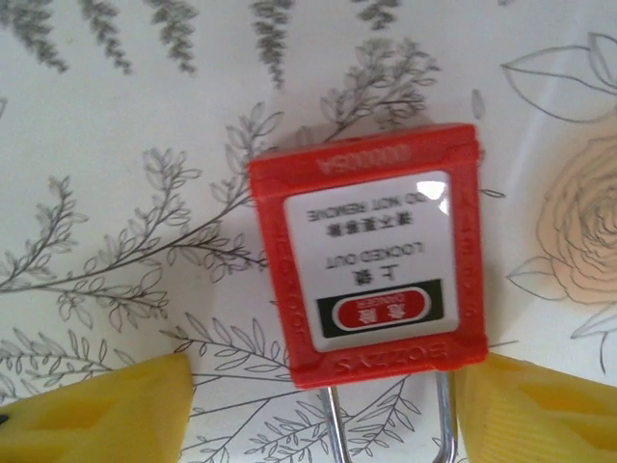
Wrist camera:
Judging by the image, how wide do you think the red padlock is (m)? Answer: roughly 0.04 metres
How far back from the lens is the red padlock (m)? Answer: roughly 0.07 metres
